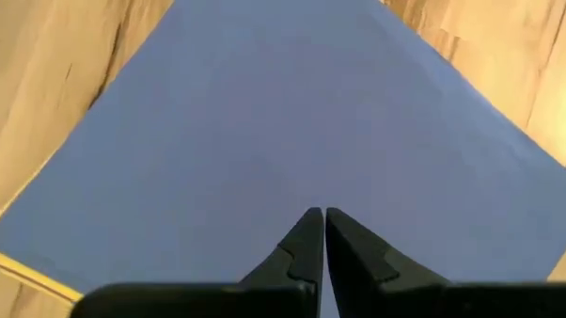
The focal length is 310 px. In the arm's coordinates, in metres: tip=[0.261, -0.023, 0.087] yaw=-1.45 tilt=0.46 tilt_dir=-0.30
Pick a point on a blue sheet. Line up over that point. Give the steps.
Blue sheet: at (276, 121)
Spot straight below the gripper: (288, 210)
Error right in the image ≈ -0.008 m
Error up in the image ≈ 0.055 m
Image right, in the arm's axes = (cos(yaw), sin(yaw)) = (cos(-1.45), sin(-1.45)) = (0.121, -0.993)
Image up, in the arm's axes = (-sin(yaw), cos(yaw)) = (0.993, 0.121)
Move = error right × image right + error up × image up = -0.008 × (0.121, -0.993) + 0.055 × (0.993, 0.121) = (0.054, 0.015) m
Target = tip + move = (0.261, -0.023) + (0.054, 0.015) = (0.315, -0.008) m
Distance to move = √(0.054² + 0.015²) = 0.056 m
Lined up already (within 0.02 m)? 0.056 ≥ 0.02, so no
